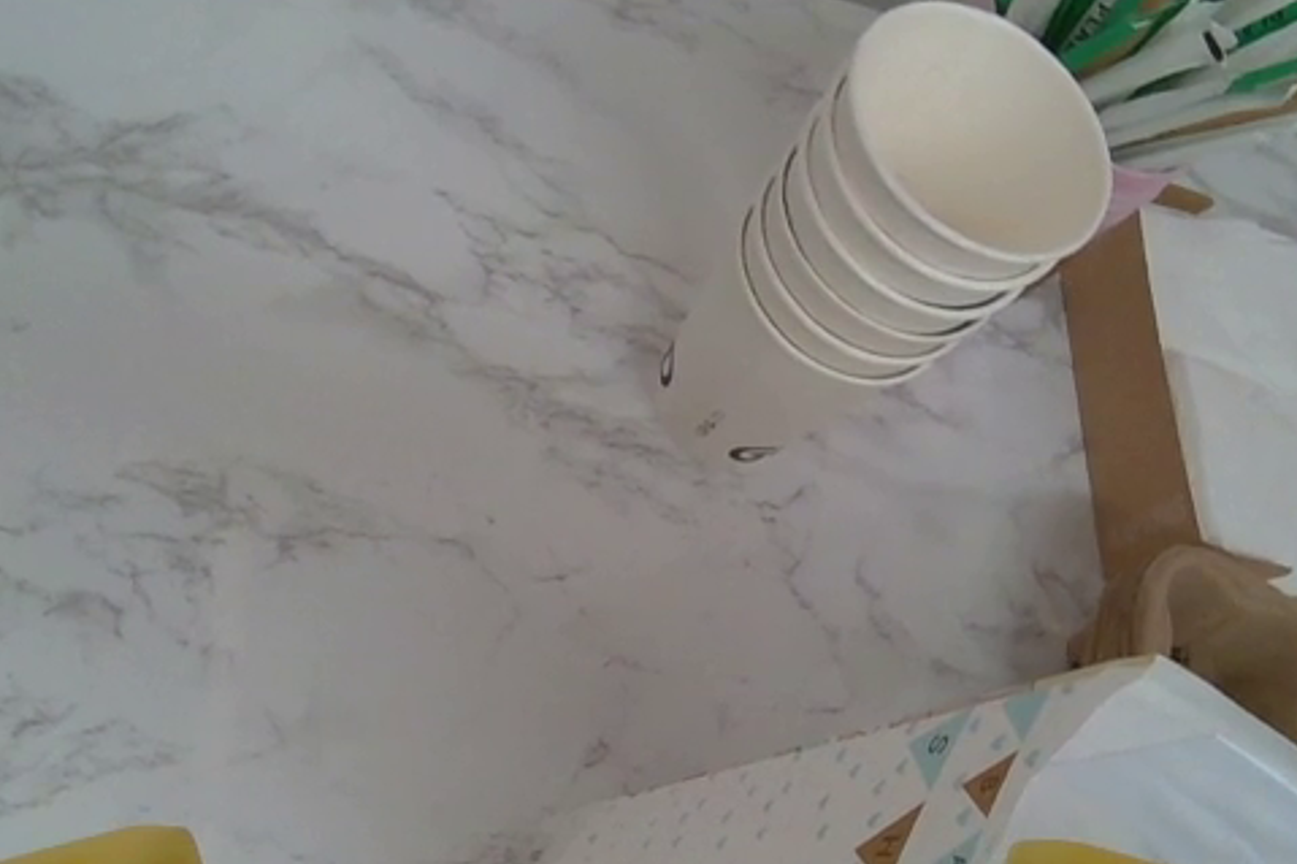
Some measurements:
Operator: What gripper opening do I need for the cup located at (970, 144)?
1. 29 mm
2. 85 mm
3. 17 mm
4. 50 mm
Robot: 2
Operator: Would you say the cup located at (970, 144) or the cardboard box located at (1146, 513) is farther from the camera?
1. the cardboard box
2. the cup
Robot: 1
